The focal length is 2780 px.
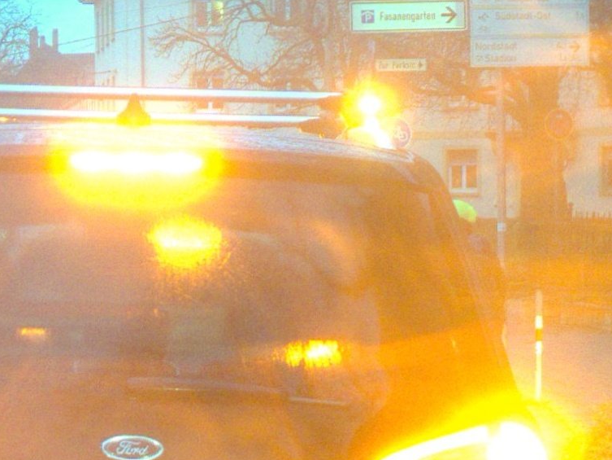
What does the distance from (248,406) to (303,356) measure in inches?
5.5

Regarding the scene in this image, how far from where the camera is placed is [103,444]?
204 inches

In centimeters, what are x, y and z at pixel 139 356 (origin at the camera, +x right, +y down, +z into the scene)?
(-31, 23, 520)

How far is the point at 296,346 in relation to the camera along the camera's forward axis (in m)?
5.28

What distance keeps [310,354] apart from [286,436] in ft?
0.55

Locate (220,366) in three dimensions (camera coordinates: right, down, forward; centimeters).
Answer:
(-16, 26, 529)

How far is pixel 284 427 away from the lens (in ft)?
16.9

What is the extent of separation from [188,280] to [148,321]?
4.5 inches

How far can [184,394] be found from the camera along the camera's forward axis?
5189 millimetres

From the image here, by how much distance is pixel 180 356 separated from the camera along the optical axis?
518 cm

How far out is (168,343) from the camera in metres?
5.19

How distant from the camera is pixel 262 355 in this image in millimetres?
5183

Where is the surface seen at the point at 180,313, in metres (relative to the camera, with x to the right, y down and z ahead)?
(-0.23, 0.16, 5.18)

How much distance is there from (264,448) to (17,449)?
18.0 inches

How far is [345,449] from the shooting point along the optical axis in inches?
205

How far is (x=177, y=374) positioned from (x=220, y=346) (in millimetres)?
113

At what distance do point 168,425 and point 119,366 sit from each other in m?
0.14

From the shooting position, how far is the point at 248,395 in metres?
5.21
